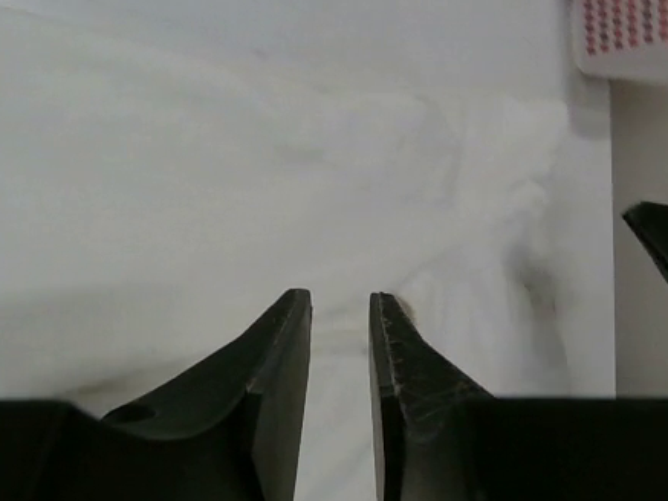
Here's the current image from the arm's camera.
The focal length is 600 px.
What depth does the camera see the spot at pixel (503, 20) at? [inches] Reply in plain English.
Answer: The spot at pixel (503, 20) is at a depth of 17.9 in.
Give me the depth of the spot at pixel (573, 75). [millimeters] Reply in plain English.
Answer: The camera is separated from the spot at pixel (573, 75) by 594 mm.
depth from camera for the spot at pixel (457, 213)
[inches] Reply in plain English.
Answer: The spot at pixel (457, 213) sits 15.7 in from the camera.
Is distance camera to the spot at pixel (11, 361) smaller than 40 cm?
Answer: yep
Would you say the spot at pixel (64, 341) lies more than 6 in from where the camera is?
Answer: yep
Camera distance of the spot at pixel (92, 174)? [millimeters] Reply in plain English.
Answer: The spot at pixel (92, 174) lies at roughly 199 mm from the camera.
